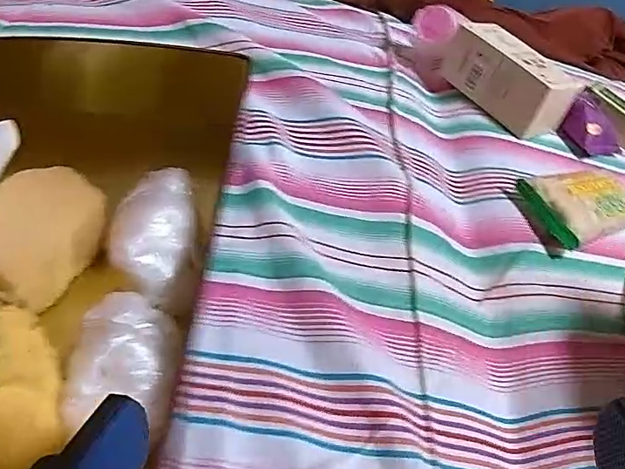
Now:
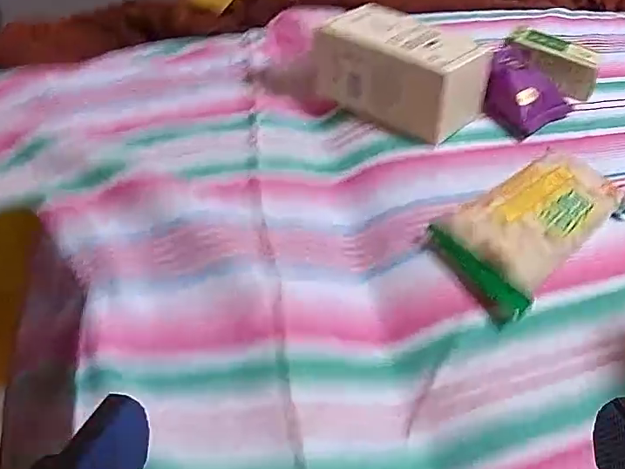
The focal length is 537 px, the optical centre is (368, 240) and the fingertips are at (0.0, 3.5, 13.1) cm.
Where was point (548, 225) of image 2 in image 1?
[597, 206]
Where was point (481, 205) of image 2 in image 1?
[556, 178]
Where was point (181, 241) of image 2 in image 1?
[332, 133]
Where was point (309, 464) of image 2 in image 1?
[419, 296]
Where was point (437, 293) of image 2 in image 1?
[513, 225]
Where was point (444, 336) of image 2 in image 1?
[515, 251]
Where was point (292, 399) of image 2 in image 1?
[410, 253]
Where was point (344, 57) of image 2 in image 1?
[476, 53]
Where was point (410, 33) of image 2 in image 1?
[525, 54]
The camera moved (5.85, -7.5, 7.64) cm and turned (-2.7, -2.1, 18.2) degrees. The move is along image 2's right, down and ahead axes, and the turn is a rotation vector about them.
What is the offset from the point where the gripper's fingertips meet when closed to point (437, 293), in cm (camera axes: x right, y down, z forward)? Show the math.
Same point in image 1: (513, 225)
Lens distortion: small
Corrected for the turn = (513, 225) rotated by (2.7, 2.1, -18.2) degrees = (519, 151)
Disparity in y = 151 − 293 = -142 px
Pixels from centre = 151 − 240 = -89 px
Depth = (focal length × move down − pixels from centre × move ahead) / disparity = (537 × (-7.5) − (-89) × 7.64) / (-142) = (-4027.5 − (-679.96)) / (-142) = -3347.54 / (-142) = 23.6 cm
Right of the camera = (x − centre x) × depth / focal length = (437 − 368) × 23.6 / 537 = 3.0 cm
Down from the camera = (y − centre y) × depth / focal length = (293 − 240) × 23.6 / 537 = 2.3 cm
From the fingertips = (right, down, depth) − fingertips = (3.0, 2.3, 23.6) − (0.0, 3.5, 13.1) = (3.0, -1.2, 10.5) cm
Would the fingertips close on that exact spot? no
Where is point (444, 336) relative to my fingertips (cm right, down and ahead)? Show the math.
Same point in image 1: (515, 251)
Lens distortion: small
Corrected for the turn = (515, 251) rotated by (2.7, 2.1, -18.2) degrees = (528, 176)
Disparity in y = 176 − 336 = -160 px
Pixels from centre = 176 − 240 = -64 px
Depth = (focal length × move down − pixels from centre × move ahead) / disparity = (537 × (-7.5) − (-64) × 7.64) / (-160) = (-4027.5 − (-488.96)) / (-160) = -3538.54 / (-160) = 22.1 cm
Right of the camera = (x − centre x) × depth / focal length = (444 − 368) × 22.1 / 537 = 3.1 cm
Down from the camera = (y − centre y) × depth / focal length = (336 − 240) × 22.1 / 537 = 4.0 cm
From the fingertips = (right, down, depth) − fingertips = (3.1, 4.0, 22.1) − (0.0, 3.5, 13.1) = (3.1, 0.5, 9.0) cm
Would the fingertips close on that exact spot? no
